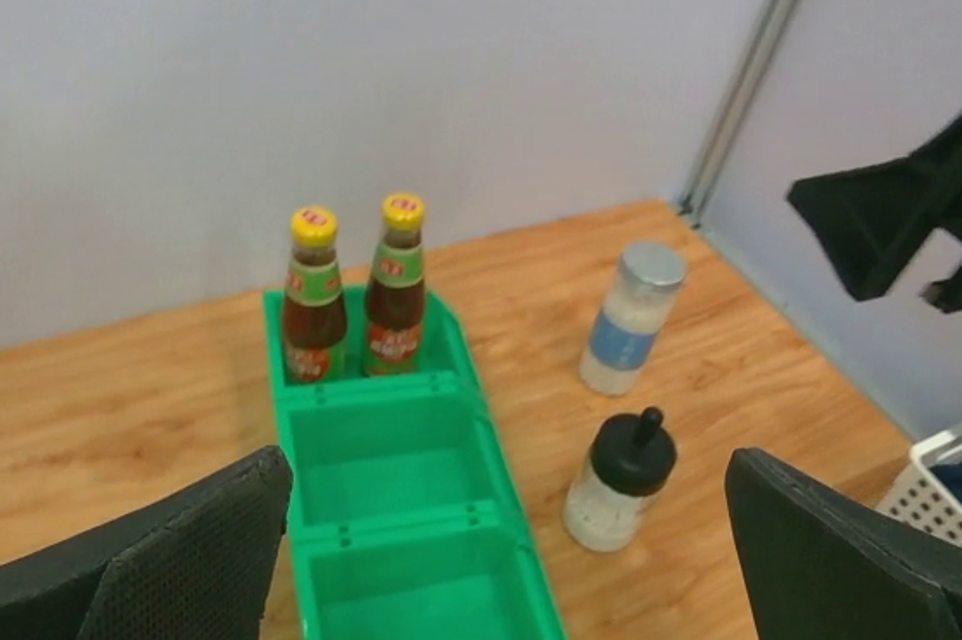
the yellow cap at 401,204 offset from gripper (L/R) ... 9 cm to the left.
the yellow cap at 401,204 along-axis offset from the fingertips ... 37 cm.
